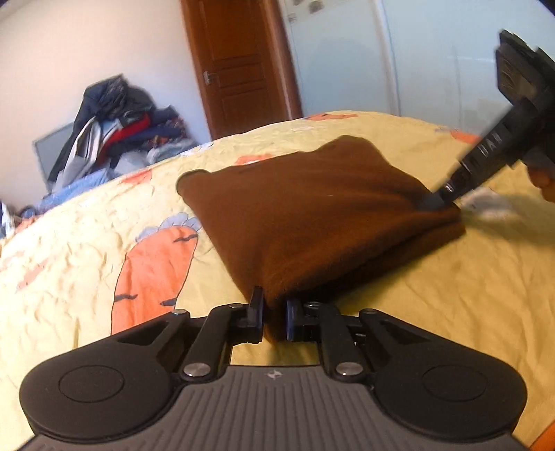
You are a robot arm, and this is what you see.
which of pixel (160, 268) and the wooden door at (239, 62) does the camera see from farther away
I'd go with the wooden door at (239, 62).
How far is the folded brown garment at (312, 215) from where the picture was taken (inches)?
Estimated at 7.2 in.
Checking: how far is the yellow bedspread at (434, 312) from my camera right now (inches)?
About 5.2 in from the camera.
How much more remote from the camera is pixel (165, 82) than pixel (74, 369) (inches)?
Estimated 75.5 in.
